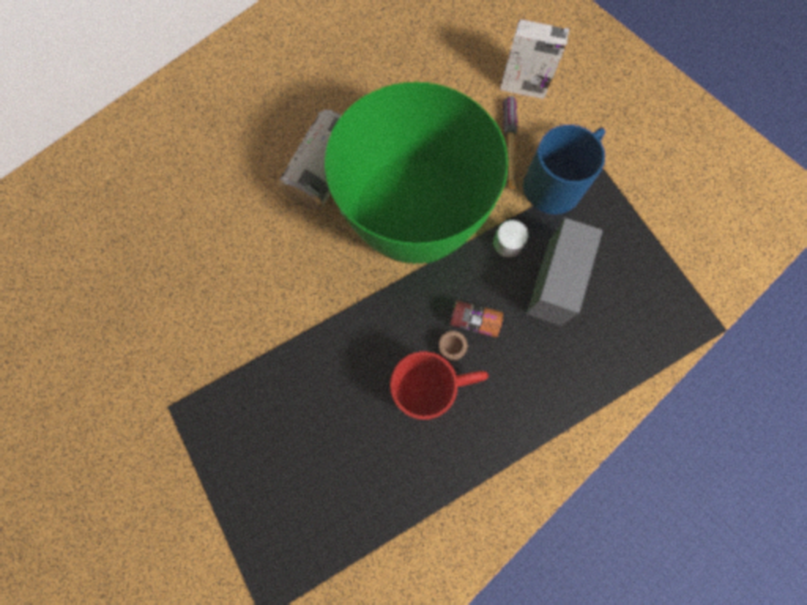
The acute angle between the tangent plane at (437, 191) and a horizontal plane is 0 degrees.
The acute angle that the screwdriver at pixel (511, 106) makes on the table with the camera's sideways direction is 88 degrees.
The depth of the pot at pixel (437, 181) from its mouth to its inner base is 13.0 cm.
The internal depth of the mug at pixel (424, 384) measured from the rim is 6.2 cm.
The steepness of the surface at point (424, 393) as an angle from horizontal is 0 degrees.
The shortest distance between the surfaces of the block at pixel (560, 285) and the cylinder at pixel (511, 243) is 3.3 cm.
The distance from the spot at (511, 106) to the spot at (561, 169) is 11.8 cm.
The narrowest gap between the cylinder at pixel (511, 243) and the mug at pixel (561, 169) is 4.8 cm.
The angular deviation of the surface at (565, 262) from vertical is 90 degrees.
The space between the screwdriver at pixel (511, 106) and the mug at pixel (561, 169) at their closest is 1.1 cm.
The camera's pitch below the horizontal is 75 degrees.
